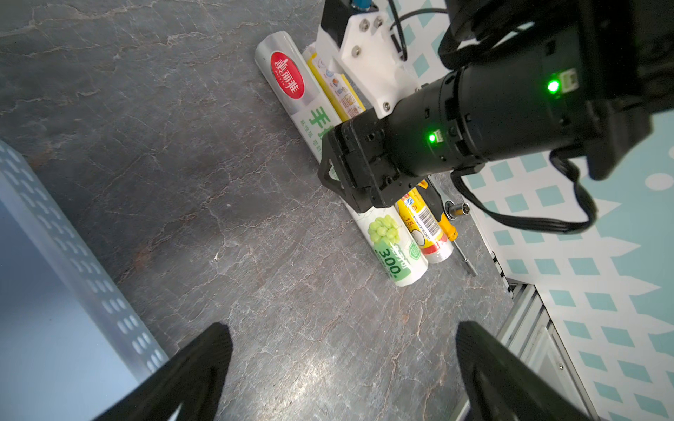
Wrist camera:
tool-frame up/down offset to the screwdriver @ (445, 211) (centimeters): down 8.2
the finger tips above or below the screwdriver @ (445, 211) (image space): below
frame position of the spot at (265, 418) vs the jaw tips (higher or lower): lower
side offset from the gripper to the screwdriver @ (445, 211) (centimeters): right 16.1
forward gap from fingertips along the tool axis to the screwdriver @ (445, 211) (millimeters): 252
